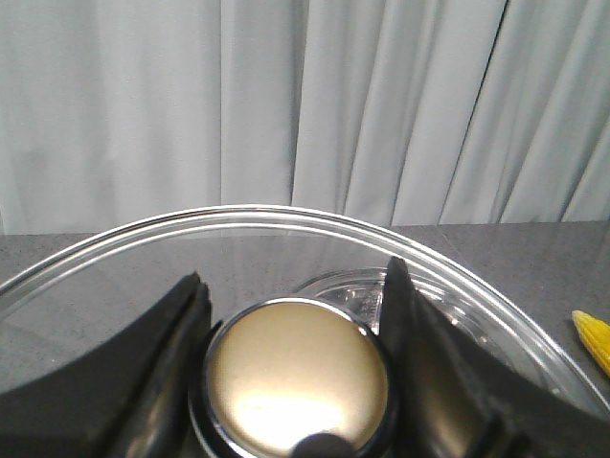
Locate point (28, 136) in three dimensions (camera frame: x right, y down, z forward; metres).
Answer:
(-0.380, -0.127, 0.645)

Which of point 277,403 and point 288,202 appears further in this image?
point 288,202

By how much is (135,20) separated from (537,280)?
0.700 m

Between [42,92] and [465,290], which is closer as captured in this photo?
[465,290]

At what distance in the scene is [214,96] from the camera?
25.96 inches

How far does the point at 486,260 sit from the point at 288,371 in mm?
761

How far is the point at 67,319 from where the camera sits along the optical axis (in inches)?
22.41

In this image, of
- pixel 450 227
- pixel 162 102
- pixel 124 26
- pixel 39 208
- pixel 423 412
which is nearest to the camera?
pixel 423 412

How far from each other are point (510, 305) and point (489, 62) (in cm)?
64.4

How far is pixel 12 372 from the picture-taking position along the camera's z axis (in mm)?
497

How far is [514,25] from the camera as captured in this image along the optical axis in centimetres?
69.3

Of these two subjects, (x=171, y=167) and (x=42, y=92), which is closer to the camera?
(x=42, y=92)

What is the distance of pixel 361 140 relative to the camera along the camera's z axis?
742 mm

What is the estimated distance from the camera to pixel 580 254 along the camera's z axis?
832mm

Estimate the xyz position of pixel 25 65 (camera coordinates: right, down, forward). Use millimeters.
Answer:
(-358, -209, 597)

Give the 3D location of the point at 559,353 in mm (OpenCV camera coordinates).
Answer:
(92, 45, 173)

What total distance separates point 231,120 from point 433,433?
64.1 centimetres

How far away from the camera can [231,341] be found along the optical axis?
101 mm

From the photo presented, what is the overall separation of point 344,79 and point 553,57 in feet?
1.133

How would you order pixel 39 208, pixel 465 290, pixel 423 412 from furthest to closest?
pixel 39 208 → pixel 465 290 → pixel 423 412

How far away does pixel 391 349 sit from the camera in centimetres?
11.1

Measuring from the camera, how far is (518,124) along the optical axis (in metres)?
0.796

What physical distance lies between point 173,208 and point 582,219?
0.788 metres
